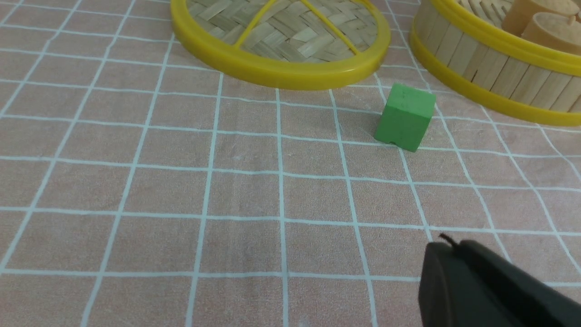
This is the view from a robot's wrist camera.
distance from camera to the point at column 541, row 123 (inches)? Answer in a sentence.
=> The camera sees the point at column 541, row 123 at a depth of 15.2 inches.
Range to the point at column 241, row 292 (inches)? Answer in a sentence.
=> Relative to the camera, the point at column 241, row 292 sits at a depth of 8.7 inches.
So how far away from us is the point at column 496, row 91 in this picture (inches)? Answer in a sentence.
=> The point at column 496, row 91 sits 14.9 inches from the camera.
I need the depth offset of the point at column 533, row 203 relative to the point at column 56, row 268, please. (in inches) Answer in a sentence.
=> Taking the point at column 56, row 268 as the reference, the point at column 533, row 203 is farther away by 3.7 inches.
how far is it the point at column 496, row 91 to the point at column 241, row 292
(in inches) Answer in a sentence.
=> Measured point to point, the point at column 496, row 91 and the point at column 241, row 292 are 11.8 inches apart.
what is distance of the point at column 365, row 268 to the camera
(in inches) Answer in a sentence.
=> Judging by eye, the point at column 365, row 268 is 9.6 inches from the camera.
